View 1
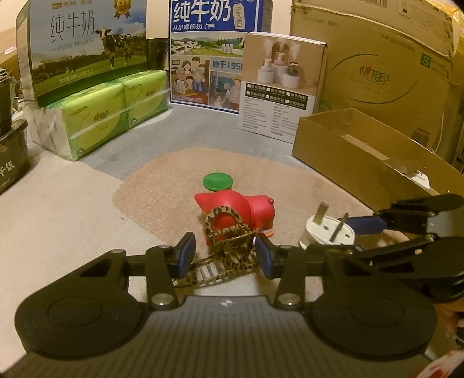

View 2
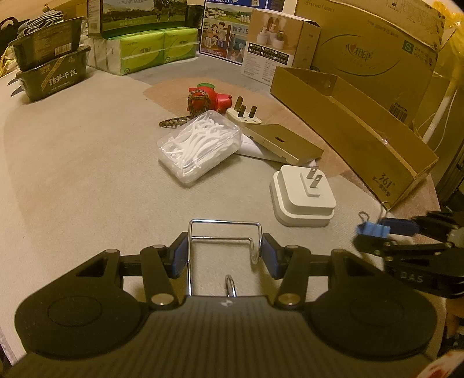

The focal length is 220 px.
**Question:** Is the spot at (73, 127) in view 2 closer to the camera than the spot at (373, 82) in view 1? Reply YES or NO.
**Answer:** YES

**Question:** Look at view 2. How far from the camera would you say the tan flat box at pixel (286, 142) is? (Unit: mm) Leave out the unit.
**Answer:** 265

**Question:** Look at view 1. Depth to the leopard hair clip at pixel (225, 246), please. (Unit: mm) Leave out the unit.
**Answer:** 145

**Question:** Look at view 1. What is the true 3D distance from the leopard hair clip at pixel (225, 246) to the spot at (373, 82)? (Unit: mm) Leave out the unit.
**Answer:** 449

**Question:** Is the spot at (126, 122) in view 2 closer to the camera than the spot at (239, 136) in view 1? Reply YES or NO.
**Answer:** YES

